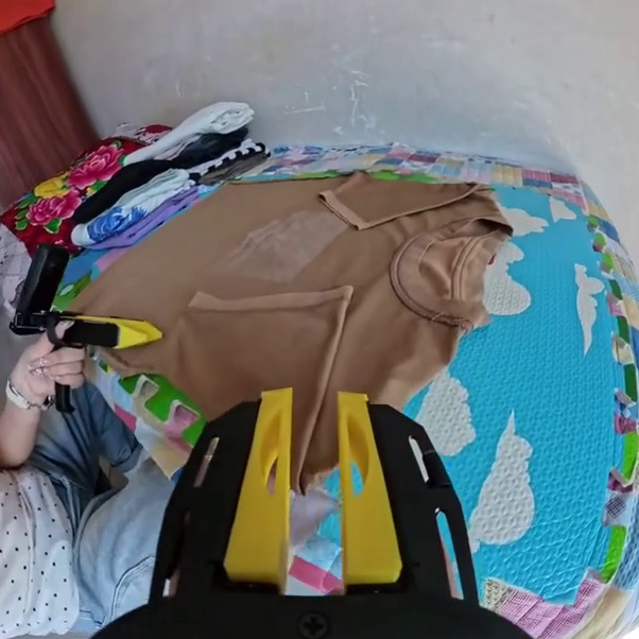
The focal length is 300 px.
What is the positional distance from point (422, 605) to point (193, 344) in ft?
1.40

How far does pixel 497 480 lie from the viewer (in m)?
0.21

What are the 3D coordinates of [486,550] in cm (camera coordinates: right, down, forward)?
(14.2, 17.8, 17.1)

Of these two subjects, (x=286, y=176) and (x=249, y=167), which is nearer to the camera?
(x=286, y=176)

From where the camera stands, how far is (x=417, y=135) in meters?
1.04

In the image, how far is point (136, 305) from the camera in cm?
56.9

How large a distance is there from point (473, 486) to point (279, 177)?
1045mm

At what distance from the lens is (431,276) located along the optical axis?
0.41 m

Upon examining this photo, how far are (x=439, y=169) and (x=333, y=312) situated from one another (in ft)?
2.53

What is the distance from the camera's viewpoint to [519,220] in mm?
527

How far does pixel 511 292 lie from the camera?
0.37 metres

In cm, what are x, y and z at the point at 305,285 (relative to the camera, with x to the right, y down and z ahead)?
(-2.1, -5.3, 45.9)

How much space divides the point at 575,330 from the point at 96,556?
0.84m

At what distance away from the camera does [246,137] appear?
1350 mm

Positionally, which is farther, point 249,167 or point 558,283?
point 249,167

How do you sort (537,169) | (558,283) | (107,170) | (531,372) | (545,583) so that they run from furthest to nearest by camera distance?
(107,170) → (537,169) → (558,283) → (531,372) → (545,583)

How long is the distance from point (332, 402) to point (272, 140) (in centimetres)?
144.2

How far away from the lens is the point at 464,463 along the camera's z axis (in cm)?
23.0

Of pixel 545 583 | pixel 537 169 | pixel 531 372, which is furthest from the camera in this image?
pixel 537 169

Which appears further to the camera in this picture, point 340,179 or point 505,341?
point 340,179

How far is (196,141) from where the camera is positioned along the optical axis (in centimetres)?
101.8

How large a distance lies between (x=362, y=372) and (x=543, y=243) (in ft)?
1.42

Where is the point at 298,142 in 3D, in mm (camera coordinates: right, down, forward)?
(-90, -831, 1306)
